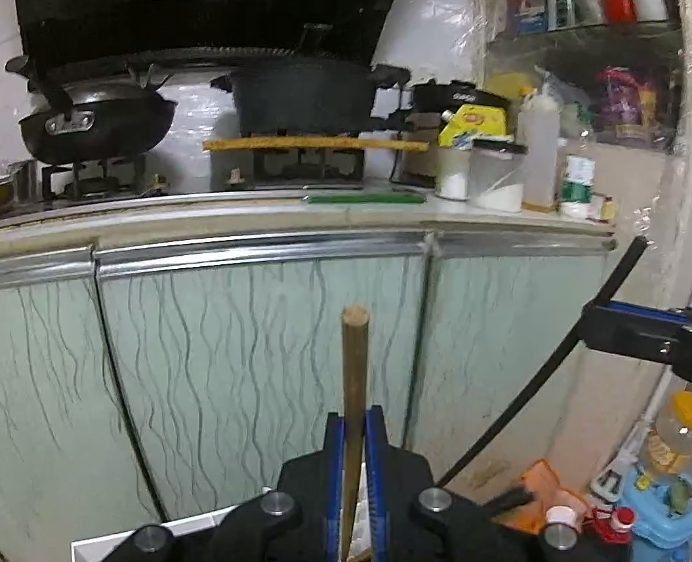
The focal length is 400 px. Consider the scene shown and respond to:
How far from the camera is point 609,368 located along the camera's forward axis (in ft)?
2.328

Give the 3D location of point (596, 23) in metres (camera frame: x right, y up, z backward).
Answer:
(0.568, 0.622, -0.658)

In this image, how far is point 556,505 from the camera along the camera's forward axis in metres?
0.670

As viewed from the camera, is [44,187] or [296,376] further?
[44,187]

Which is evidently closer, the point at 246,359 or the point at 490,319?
the point at 246,359

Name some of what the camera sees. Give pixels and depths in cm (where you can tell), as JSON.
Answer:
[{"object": "wok", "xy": [94, 122], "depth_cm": 52.4}, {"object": "blue toy", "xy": [665, 509], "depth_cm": 57.0}, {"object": "brown wooden chopstick", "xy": [353, 378], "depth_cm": 10.4}, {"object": "black chopstick", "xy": [540, 372]}, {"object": "black pot", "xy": [304, 96], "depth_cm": 66.7}]

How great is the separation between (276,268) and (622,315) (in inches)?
16.74

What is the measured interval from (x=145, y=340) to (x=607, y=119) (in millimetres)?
997

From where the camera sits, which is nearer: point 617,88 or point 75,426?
point 75,426

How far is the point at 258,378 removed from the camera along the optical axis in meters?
0.551

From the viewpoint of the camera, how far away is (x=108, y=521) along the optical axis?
1.763 ft

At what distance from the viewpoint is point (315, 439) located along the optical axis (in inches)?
24.29

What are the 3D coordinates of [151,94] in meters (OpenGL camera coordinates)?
(-0.341, 0.341, -0.605)

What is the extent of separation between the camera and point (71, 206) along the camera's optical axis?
499 mm

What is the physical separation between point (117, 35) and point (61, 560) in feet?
3.886

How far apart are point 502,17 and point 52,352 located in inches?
53.21

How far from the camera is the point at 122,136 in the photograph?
0.593 meters

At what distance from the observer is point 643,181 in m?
0.602
